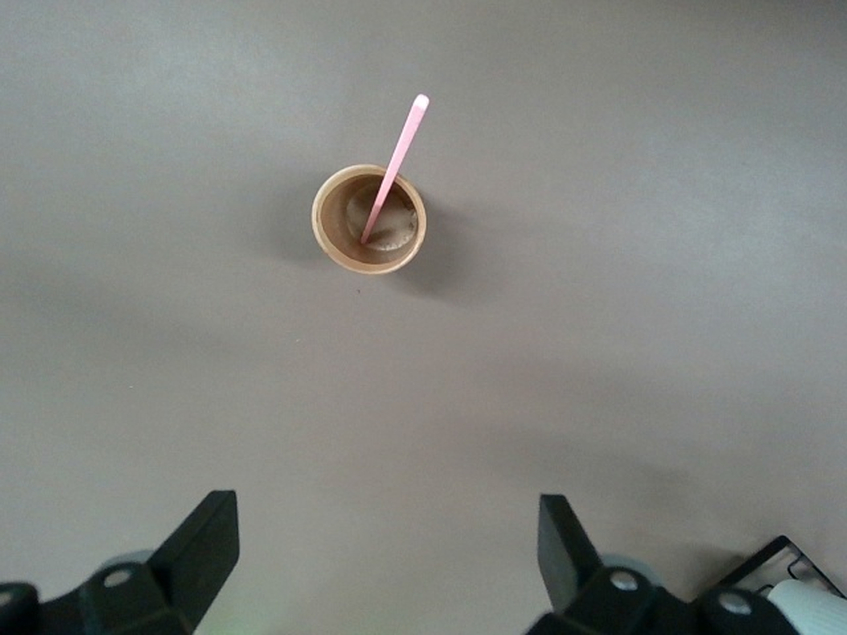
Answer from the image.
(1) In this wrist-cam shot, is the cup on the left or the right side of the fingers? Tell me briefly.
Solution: Confirmed: left.
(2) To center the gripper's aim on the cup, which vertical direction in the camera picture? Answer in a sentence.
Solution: It has to go up to point at the cup.
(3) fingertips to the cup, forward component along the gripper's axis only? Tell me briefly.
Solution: 34.1 cm or so.
